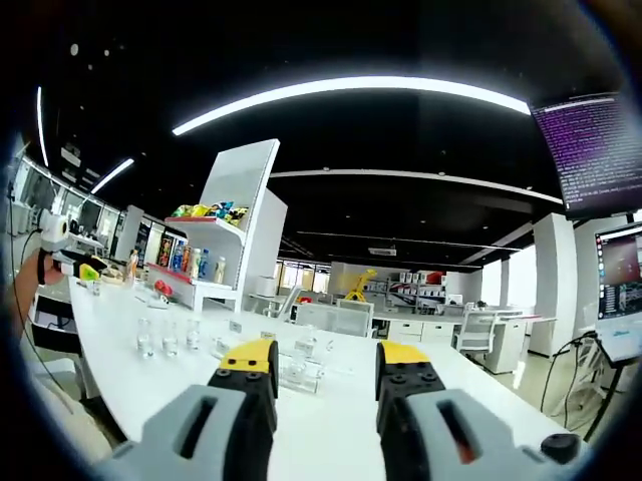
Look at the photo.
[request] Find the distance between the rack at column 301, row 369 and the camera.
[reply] Close to 44cm.
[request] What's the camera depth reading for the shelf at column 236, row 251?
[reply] The camera is 132cm from the shelf at column 236, row 251.
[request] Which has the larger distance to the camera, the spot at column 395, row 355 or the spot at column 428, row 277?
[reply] The spot at column 428, row 277, it's more distant.
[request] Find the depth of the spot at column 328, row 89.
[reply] 147cm from the camera.
